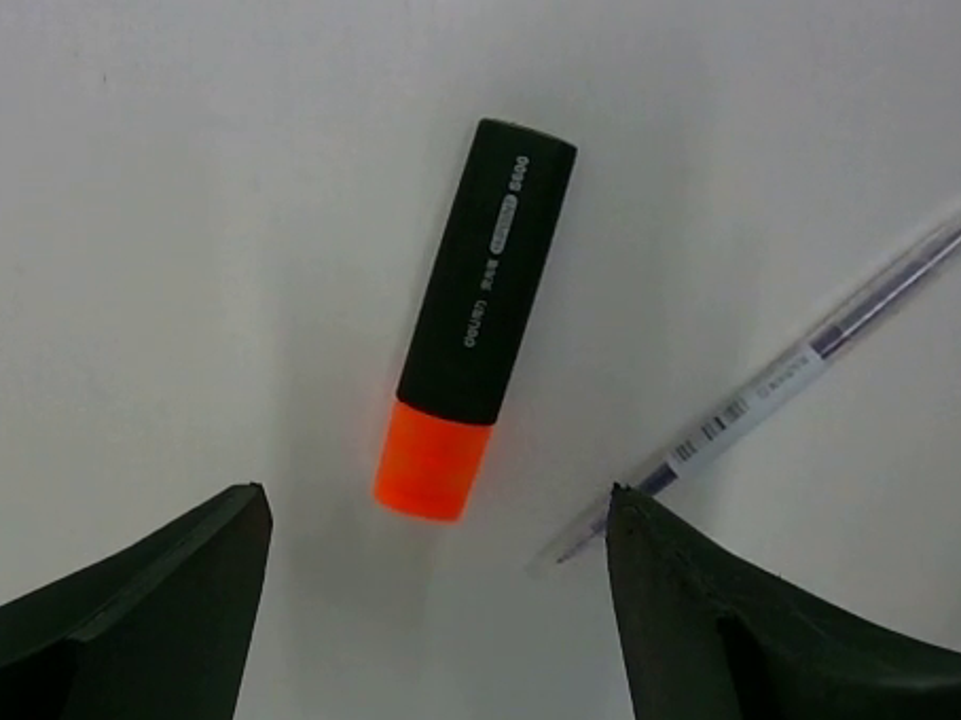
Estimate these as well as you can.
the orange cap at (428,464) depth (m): 0.22
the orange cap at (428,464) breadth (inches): 1
